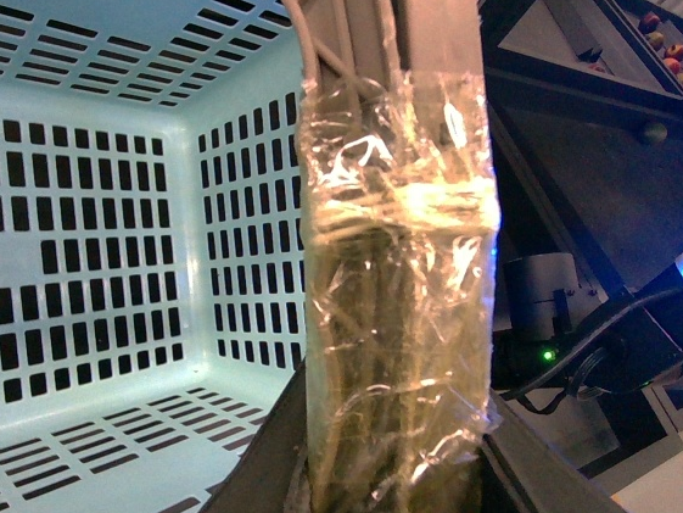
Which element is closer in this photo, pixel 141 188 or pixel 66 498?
pixel 66 498

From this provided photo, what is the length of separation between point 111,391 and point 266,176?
0.179 m

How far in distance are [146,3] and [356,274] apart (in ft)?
0.725

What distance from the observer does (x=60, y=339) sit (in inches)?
11.91

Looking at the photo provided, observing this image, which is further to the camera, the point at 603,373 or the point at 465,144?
the point at 603,373

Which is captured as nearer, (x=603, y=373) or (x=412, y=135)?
(x=412, y=135)

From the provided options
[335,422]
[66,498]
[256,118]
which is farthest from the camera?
[256,118]

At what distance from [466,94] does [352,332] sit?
0.133 feet

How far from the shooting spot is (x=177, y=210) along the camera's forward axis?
0.353 m

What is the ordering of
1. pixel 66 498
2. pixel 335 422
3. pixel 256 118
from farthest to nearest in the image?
1. pixel 256 118
2. pixel 66 498
3. pixel 335 422

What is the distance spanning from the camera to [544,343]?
383mm

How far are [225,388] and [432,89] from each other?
12.29 inches

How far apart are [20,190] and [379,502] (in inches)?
12.10

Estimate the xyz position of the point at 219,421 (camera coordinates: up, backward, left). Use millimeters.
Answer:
(-103, -299, 76)

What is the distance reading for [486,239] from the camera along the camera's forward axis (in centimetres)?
7.3

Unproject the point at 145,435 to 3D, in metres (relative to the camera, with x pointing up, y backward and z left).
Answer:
(-0.106, -0.280, 0.116)

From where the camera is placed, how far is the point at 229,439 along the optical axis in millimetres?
277

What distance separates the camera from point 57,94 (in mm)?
297

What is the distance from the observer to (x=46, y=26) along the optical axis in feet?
0.764

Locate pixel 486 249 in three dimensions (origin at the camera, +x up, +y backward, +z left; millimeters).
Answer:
(1, -73, -22)

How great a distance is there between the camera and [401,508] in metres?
0.066

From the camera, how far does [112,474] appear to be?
0.796 ft

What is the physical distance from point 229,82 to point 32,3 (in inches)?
4.50
